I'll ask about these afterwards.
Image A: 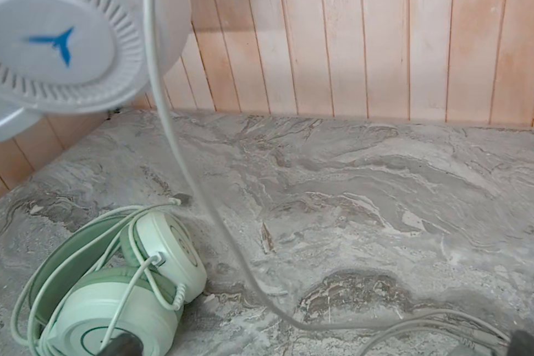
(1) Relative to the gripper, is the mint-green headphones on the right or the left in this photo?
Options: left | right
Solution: left
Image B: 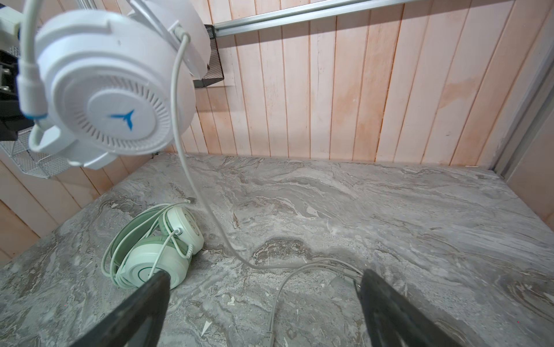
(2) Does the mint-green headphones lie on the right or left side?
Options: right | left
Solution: left
